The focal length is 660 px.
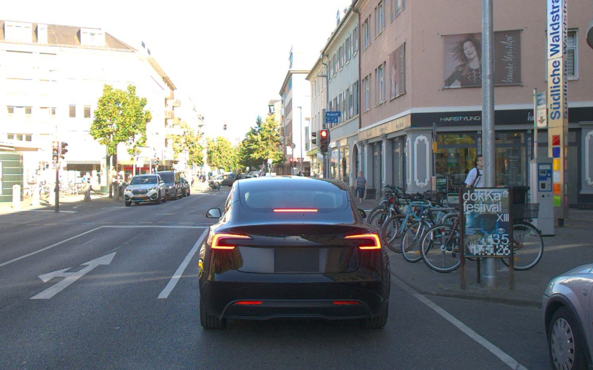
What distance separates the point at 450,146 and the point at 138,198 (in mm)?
15993

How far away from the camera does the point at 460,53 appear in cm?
2702

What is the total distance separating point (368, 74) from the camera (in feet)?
122

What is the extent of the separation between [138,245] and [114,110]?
30808mm

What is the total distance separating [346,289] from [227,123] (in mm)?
59437

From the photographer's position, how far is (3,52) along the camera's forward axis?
251 feet

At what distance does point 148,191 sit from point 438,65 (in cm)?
1597

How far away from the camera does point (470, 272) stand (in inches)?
390

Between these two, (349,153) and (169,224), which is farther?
(349,153)

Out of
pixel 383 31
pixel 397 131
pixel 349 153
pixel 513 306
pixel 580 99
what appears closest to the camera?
pixel 513 306

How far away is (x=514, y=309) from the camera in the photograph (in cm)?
754

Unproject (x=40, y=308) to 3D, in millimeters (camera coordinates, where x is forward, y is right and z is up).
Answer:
(7415, -2913, -1345)

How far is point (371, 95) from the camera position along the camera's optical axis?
1440 inches

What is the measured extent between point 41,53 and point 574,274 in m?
82.0

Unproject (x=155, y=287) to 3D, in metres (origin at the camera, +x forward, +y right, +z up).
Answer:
(8.81, -1.88, -1.31)

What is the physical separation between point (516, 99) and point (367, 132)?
11891mm

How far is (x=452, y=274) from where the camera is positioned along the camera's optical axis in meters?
9.86

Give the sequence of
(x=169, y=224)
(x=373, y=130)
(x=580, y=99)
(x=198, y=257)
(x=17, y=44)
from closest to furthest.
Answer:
(x=198, y=257), (x=169, y=224), (x=580, y=99), (x=373, y=130), (x=17, y=44)

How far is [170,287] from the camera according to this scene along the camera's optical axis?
8725 millimetres

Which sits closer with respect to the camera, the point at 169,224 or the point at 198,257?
the point at 198,257

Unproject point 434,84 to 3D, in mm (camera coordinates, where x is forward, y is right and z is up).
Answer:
(27319, 5678, 3985)

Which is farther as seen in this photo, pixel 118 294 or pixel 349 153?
pixel 349 153

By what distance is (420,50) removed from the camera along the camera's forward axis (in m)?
27.5
